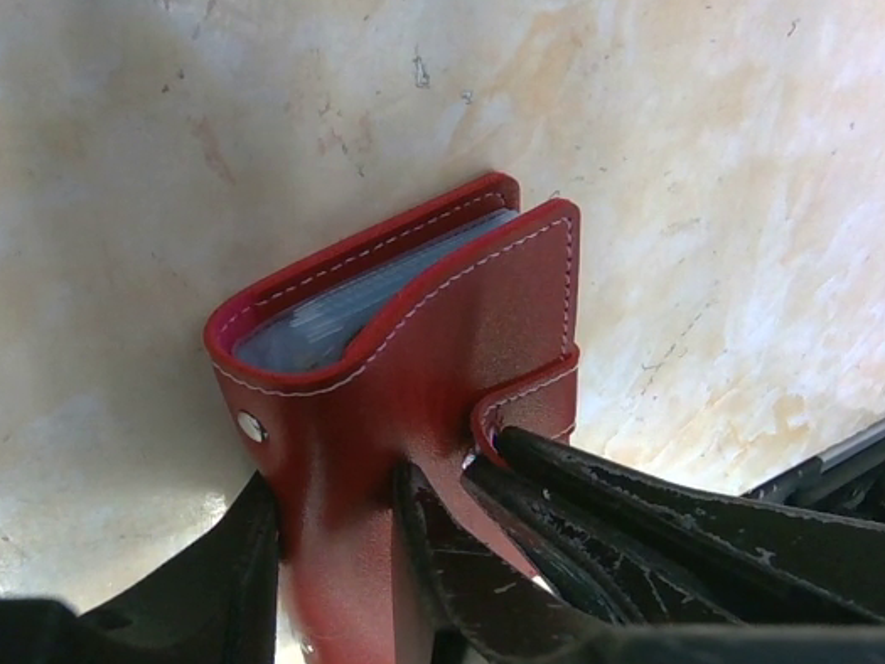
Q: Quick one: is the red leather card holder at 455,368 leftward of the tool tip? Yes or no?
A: No.
